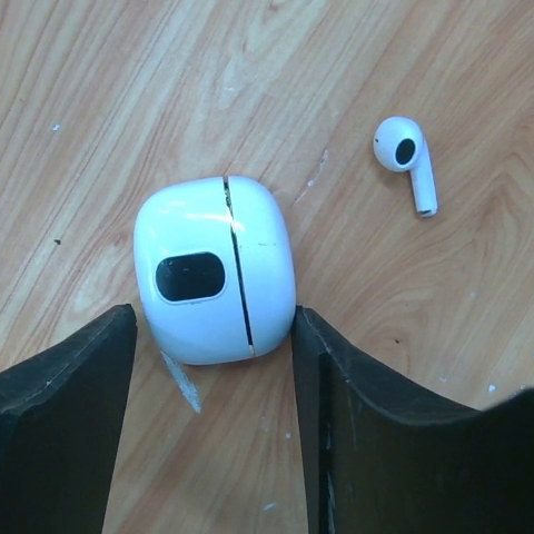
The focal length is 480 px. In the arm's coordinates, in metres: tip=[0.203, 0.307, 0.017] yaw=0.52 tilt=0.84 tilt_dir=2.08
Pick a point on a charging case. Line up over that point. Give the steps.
Charging case: pixel (210, 267)
Where the gripper would land: (207, 321)
Offset right in the picture ~ 0.001 m
Offset up in the picture ~ 0.018 m
Picture right, in the arm's axes = (cos(yaw), sin(yaw)) = (cos(0.52), sin(0.52)) = (0.868, 0.497)
Picture up, in the arm's axes = (-sin(yaw), cos(yaw)) = (-0.497, 0.868)
Move = offset right * picture right + offset up * picture up = 0.001 * (0.868, 0.497) + 0.018 * (-0.497, 0.868) = (-0.008, 0.016) m
New position = tip + move = (0.203, 0.307) + (-0.008, 0.016) = (0.195, 0.323) m
Distance to move = sqrt((-0.008)**2 + 0.016**2) = 0.018 m
Already lined up (within 0.02 m)? 0.018 < 0.02, so yes
